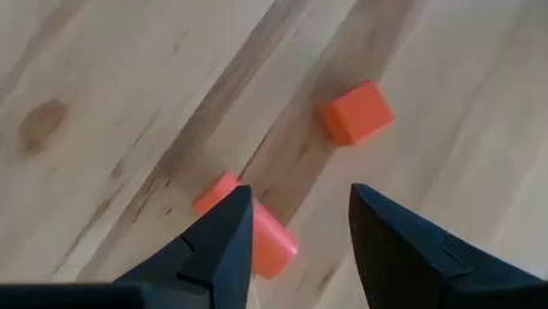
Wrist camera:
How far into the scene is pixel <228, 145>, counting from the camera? 9.7 in
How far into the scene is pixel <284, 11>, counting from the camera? 10.1 in
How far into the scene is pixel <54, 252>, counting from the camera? 8.7 in
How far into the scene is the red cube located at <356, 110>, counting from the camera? 9.4 in
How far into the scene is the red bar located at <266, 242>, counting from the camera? 9.0 in
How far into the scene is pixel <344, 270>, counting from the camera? 10.5 in
